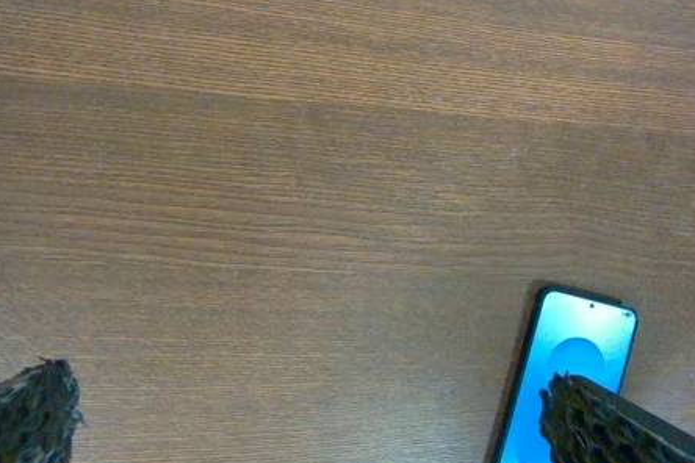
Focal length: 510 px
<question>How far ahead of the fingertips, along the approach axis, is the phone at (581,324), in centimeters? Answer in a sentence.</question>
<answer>The phone at (581,324) lies ahead of the gripper tips, along the gripper axis, by 20.7 cm.</answer>
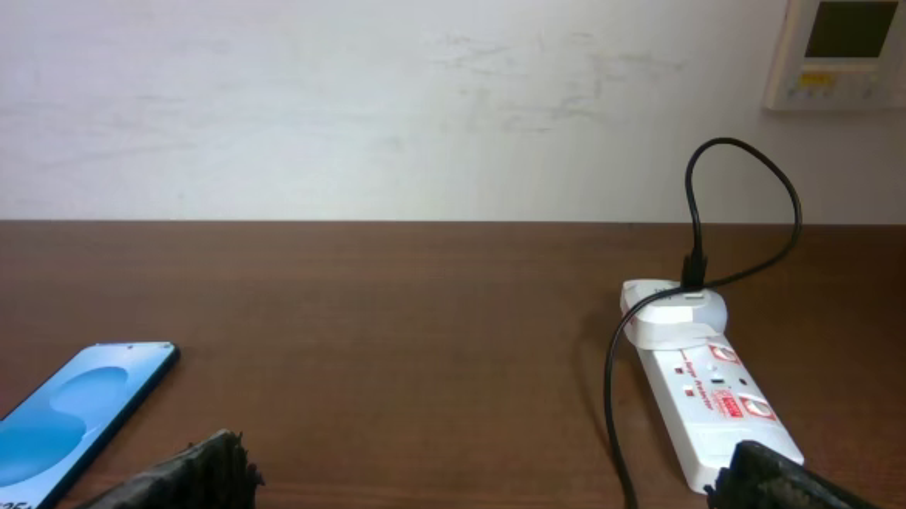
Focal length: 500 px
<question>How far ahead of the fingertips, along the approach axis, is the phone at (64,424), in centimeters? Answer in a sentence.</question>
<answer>The phone at (64,424) lies ahead of the gripper tips, along the gripper axis, by 17.5 cm.</answer>
